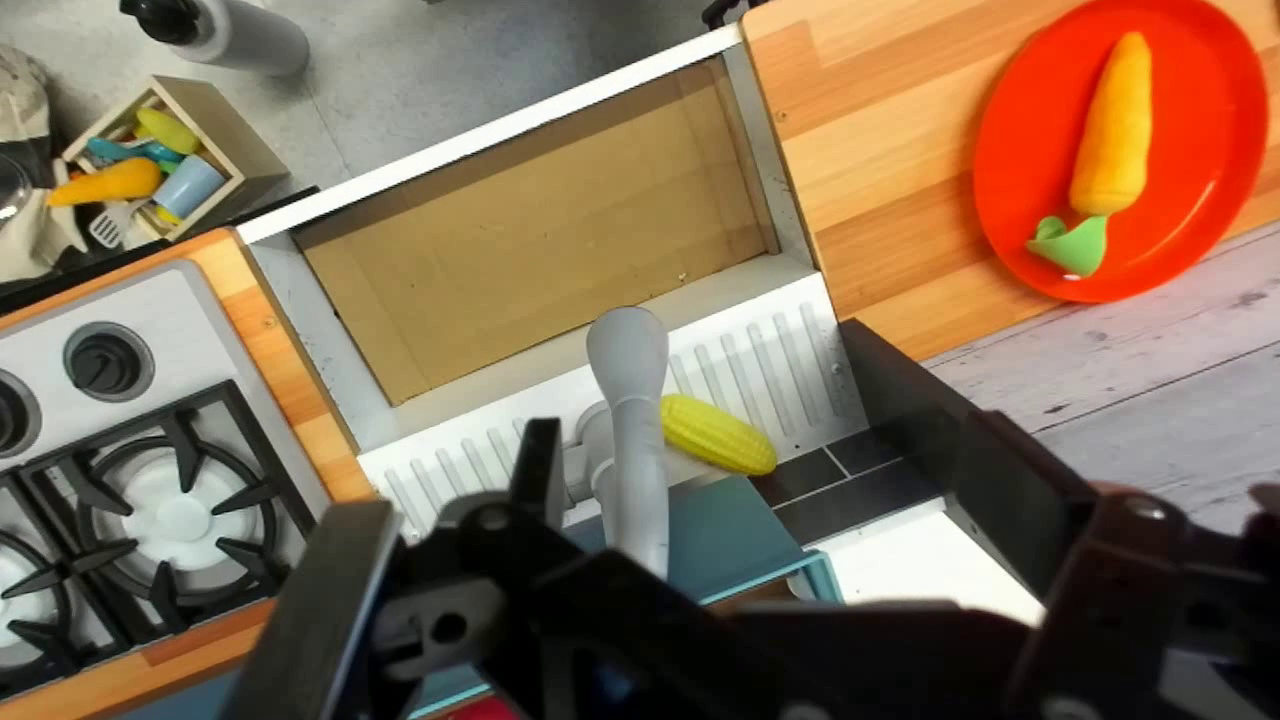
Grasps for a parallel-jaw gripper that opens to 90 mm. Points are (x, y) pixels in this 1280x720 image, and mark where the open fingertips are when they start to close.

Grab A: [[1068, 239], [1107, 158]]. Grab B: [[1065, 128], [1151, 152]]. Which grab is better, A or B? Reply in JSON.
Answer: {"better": "B", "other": "too_narrow"}

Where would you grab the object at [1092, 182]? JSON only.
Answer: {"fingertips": [[1045, 146], [1150, 191]]}

